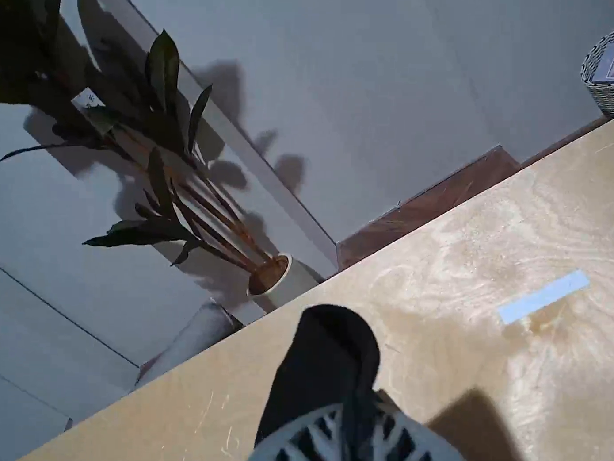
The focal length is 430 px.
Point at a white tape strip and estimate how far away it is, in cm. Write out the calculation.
Location: (543, 296)
Opposite edges: (499, 318), (587, 276)
Size in pixels = √((587 - 499)² + (318 - 276)²) = 98 px
Physical size ≈ 4.5 cm
Distance = focal length · physical size / size in pixels = 430 · 4.5 / 98 = 19.7 cm
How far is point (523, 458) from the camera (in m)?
0.161
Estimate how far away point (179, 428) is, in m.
0.304
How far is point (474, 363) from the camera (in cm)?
20.1
